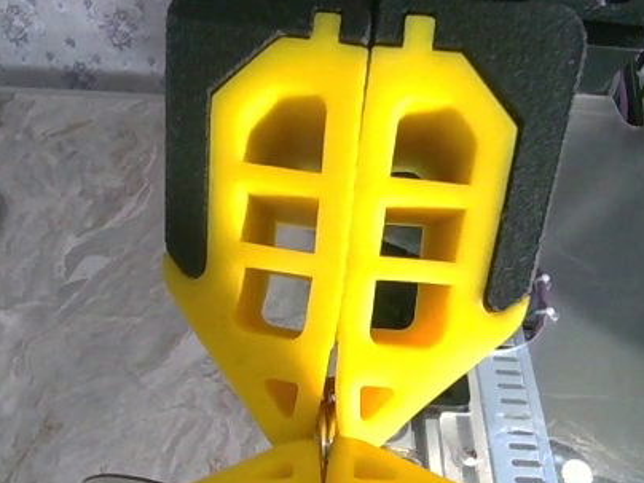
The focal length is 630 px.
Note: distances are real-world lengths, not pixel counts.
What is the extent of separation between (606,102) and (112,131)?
51.5cm

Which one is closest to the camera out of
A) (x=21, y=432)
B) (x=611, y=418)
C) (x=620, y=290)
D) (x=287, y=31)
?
(x=287, y=31)

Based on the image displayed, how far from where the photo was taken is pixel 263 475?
3.11 inches

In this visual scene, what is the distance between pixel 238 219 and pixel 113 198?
19.03 inches

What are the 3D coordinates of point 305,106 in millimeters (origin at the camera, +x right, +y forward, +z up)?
(-2, 83, 18)

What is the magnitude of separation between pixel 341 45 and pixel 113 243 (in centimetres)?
45.6

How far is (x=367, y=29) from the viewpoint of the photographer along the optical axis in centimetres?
7.8

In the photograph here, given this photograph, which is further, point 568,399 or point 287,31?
point 568,399

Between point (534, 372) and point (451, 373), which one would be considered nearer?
point (451, 373)

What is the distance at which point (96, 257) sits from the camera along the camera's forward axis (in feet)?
1.603

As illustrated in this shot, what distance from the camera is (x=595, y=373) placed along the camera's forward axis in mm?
439

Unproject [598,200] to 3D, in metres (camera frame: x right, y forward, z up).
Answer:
(0.249, 0.566, 0.037)

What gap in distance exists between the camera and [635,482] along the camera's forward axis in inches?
15.24

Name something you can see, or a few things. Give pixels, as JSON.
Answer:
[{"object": "keyring", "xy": [324, 435]}]

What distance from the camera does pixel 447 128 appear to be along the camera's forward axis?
0.084m

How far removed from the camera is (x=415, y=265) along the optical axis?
8.4 centimetres

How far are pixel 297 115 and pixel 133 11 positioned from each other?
65.0 centimetres

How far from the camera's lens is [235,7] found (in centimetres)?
7.8
